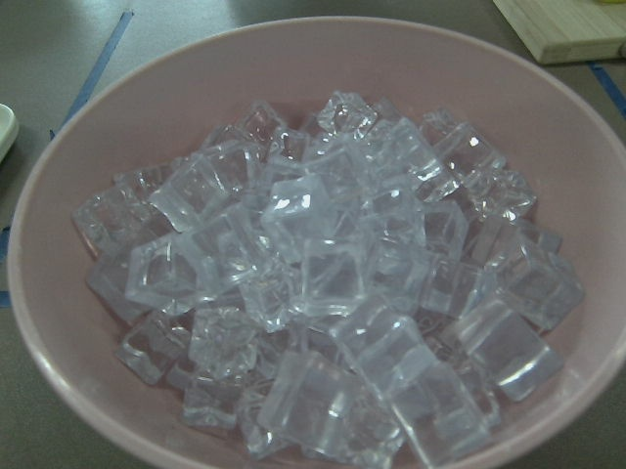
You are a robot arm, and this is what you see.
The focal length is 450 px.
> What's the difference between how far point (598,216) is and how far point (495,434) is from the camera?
4 centimeters
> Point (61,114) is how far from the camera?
34 centimeters
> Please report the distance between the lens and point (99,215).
17 centimeters
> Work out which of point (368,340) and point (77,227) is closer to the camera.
Point (368,340)
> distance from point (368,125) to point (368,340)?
11 centimeters
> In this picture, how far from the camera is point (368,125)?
22 centimeters
